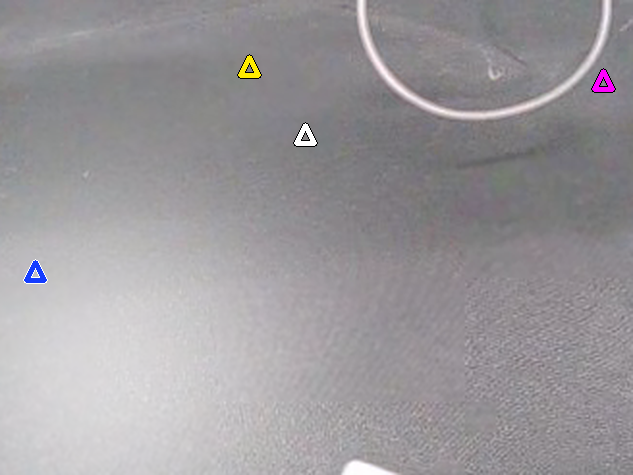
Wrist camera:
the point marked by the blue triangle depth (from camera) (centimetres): 25.9
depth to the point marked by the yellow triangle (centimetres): 32.3
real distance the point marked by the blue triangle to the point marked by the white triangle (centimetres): 10.9
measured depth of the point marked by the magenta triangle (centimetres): 29.5
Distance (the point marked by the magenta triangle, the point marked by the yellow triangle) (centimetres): 14.3
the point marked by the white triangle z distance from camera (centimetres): 29.1
